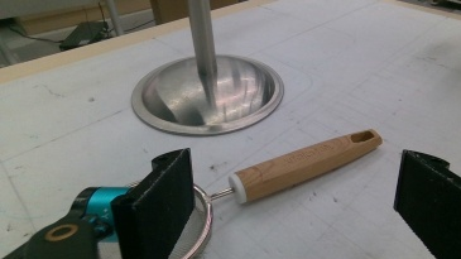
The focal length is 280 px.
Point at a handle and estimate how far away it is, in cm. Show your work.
Position in the image: (299, 166)
Edge pixels: (301, 149), (312, 178)
Size in the image = sqrt((312 - 301)^2 + (178 - 149)^2) = 31 px
True size ≈ 2.1 cm
Distance = focal length * true size / size in the image = 280 * 2.1 / 31 = 19.0 cm
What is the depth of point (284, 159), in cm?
18.3
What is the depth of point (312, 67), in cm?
31.9
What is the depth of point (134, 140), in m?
0.220
